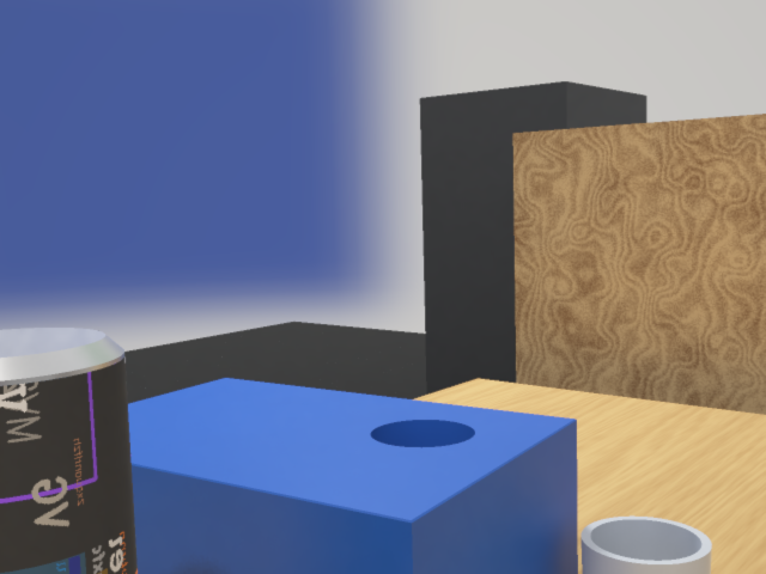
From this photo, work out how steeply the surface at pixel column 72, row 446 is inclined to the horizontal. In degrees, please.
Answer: approximately 90 deg
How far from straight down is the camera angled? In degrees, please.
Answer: approximately 84 deg
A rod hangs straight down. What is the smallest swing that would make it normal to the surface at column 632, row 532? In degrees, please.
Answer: approximately 89 deg
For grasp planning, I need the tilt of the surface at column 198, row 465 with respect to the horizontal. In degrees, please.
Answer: approximately 0 deg
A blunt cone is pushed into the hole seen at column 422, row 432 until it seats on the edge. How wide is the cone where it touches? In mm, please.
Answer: approximately 39 millimeters
